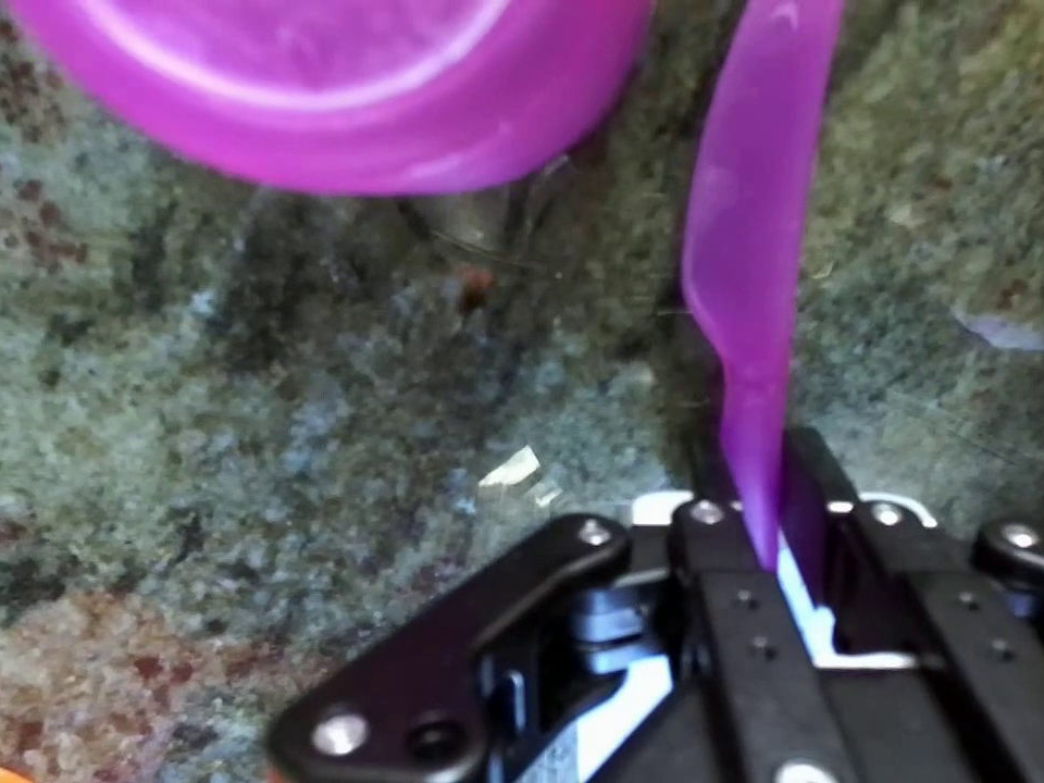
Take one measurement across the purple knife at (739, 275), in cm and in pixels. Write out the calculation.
Real span ≈ 2.2 cm
Opposite edges: (682, 268), (795, 282)
Apparent span = √((795 − 682)² + (282 − 268)²) = 114 px
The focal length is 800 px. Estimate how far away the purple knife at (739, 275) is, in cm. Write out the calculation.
Distance from the camera = focal length × real span / apparent span = 800 × 2.2 / 114 = 15.4 cm
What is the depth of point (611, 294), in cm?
16.1
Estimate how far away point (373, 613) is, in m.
0.187
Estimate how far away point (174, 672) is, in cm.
18.9
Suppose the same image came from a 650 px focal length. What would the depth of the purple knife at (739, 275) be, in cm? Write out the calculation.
Distance from the camera = focal length × real span / apparent span = 650 × 2.2 / 114 = 12.5 cm
